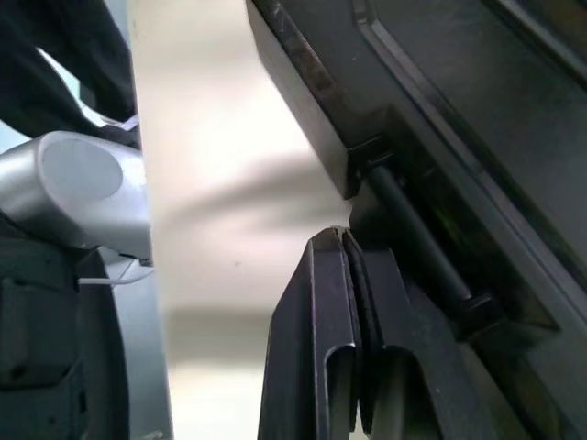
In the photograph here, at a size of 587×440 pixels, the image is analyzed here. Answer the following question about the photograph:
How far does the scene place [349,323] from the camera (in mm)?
61

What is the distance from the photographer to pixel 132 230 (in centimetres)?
30.2

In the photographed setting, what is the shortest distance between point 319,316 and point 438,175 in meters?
0.035

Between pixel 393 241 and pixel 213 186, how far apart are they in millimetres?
71

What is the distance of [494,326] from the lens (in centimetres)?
6.6

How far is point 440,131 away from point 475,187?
0.013m

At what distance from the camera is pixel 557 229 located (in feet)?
0.206

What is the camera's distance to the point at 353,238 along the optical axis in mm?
81

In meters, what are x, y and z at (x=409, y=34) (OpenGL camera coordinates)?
(0.028, 0.043, -0.083)

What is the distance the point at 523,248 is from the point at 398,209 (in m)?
0.023

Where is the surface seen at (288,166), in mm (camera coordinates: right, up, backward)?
(0, 18, -123)

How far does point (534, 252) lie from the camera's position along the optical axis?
0.202 ft

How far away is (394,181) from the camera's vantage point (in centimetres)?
7.6

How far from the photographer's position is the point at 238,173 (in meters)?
0.127

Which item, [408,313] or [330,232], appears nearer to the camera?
[408,313]

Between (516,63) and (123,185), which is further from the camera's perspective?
(123,185)

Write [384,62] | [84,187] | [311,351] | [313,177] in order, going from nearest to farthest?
[311,351], [384,62], [313,177], [84,187]

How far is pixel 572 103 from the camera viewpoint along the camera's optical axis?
0.072 meters

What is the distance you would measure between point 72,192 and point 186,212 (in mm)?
188

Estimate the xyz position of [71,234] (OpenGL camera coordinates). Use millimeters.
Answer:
(-162, -11, -268)

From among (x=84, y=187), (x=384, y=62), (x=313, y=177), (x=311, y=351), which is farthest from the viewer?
(x=84, y=187)

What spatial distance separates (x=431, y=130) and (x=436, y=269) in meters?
0.028
